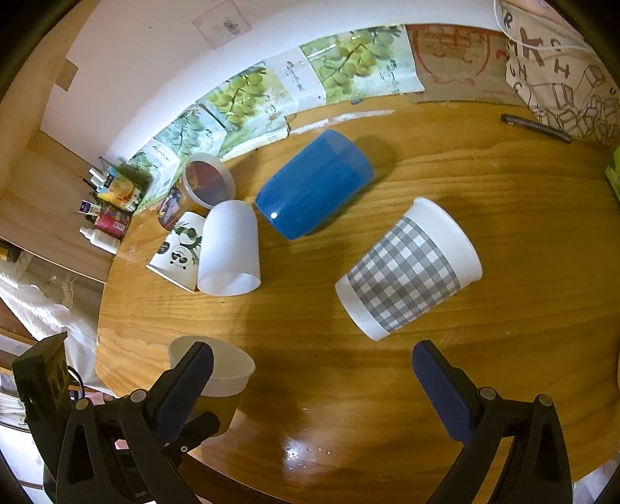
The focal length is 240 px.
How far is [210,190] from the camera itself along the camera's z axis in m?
0.29

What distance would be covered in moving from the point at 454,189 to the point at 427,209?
4.01 inches

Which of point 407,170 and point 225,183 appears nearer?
point 407,170

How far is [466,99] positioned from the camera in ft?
0.69

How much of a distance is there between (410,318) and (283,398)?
0.445 feet

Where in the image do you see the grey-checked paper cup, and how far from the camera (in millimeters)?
(407, 268), 131 millimeters

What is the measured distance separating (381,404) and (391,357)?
0.04 metres

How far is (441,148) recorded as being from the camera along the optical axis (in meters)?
0.21

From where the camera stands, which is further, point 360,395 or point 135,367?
point 135,367

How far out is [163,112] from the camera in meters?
0.32

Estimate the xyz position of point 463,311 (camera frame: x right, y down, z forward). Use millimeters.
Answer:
(118, 30, 161)

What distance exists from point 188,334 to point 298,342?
0.528ft

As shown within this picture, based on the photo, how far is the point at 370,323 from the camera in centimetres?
14.4

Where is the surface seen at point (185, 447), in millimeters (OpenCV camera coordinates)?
(-88, 118, 113)

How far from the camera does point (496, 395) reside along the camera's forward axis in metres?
0.06

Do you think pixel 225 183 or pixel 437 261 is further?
pixel 225 183

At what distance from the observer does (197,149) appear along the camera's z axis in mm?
432

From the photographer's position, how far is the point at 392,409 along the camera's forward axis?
0.525 feet
